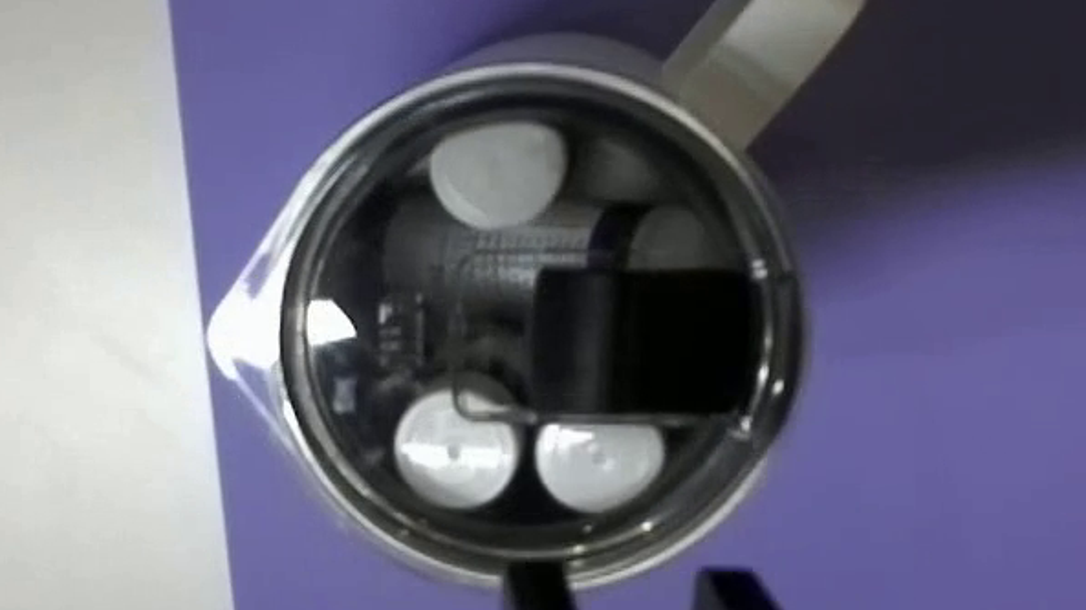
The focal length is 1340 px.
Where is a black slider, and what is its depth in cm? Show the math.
Location: (643, 339)
Opposite edges: (528, 342), (759, 342)
Size in the image = 759 - 528 = 231 px
Actual size: about 3.6 cm
Distance from the camera = focal length * actual size / size in the image = 1340 * 3.6 / 231 = 20.9 cm
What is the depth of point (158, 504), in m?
0.340
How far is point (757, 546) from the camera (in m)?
0.321
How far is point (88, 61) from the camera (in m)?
0.301
